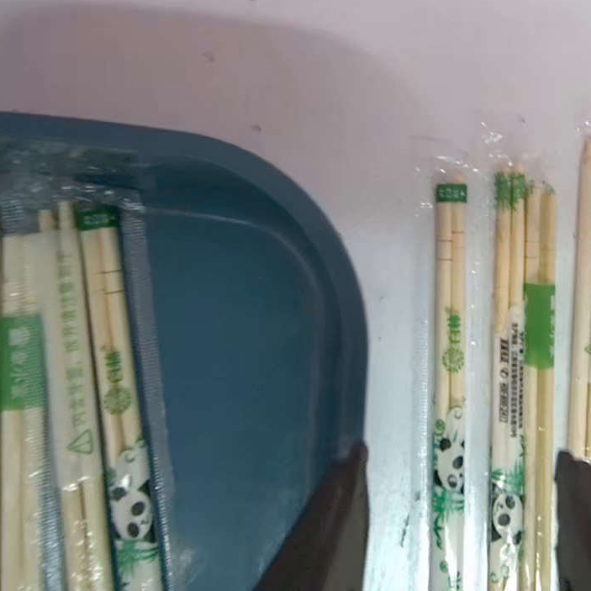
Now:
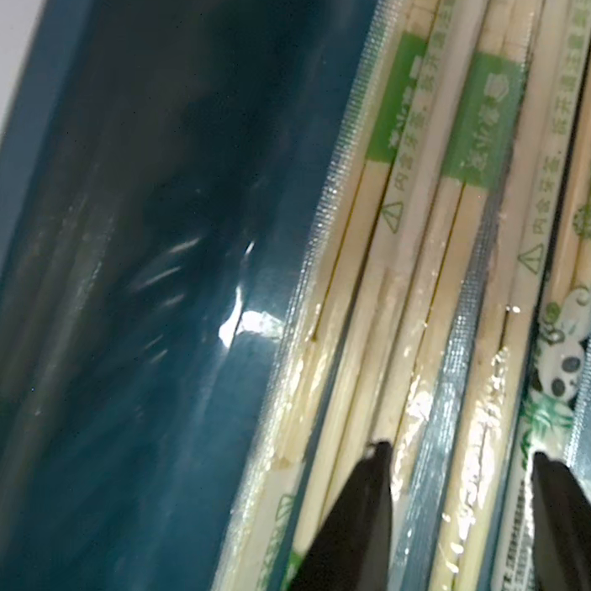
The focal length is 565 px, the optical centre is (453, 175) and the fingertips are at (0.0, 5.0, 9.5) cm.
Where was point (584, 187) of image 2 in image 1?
[104, 378]
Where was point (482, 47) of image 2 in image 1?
[4, 313]
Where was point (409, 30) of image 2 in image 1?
out of view
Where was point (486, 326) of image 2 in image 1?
[64, 507]
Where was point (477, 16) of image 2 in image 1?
out of view
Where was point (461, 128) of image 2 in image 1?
[2, 373]
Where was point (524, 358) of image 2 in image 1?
[104, 519]
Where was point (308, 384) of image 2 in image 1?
out of view
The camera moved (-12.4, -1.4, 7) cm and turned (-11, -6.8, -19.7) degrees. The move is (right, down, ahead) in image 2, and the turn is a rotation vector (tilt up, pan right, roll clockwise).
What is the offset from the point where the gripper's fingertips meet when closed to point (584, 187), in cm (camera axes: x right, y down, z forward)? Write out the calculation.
Match in image 1: (104, 378)
Lens distortion: small
Without the rotation = (104, 378) rotated by (11, 6.8, 19.7) degrees = (173, 150)
Disparity in x = 173 - 584 = -411 px
Pixels from centre = 173 - 453 = -280 px
Depth = (focal length · move right - pixels from centre · move ahead) / disparity = (565 · (-12.4) - (-280) · 7) / (-411) = (-7006 - (-1960)) / (-411) = -5046 / (-411) = 12.3 cm
Right of the camera = (x - centre x) · depth / focal length = (584 - 453) · 12.3 / 565 = 2.9 cm
Down from the camera = (y - centre y) · depth / focal length = (187 - 175) · 12.3 / 565 = 0.3 cm
From the fingertips = (right, down, depth) - fingertips = (2.9, 0.3, 12.3) - (0.0, 5.0, 9.5) = (2.9, -4.7, 2.8) cm
Would the fingertips close on that exact spot? no
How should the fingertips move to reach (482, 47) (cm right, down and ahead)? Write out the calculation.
Match in image 1: (4, 313)
Lens distortion: small
Without the rotation = (4, 313) rotated by (11, 6.8, 19.7) degrees = (104, 63)
Disparity in x = 104 - 482 = -378 px
Pixels from centre = 104 - 453 = -349 px
Depth = (focal length · move right - pixels from centre · move ahead) / disparity = (565 · (-12.4) - (-349) · 7) / (-378) = (-7006 - (-2443)) / (-378) = -4563 / (-378) = 12.1 cm
Right of the camera = (x - centre x) · depth / focal length = (482 - 453) · 12.1 / 565 = 0.6 cm
Down from the camera = (y - centre y) · depth / focal length = (47 - 175) · 12.1 / 565 = -2.7 cm
From the fingertips = (right, down, depth) - fingertips = (0.6, -2.7, 12.1) - (0.0, 5.0, 9.5) = (0.6, -7.7, 2.6) cm
Would the fingertips close on that exact spot? no
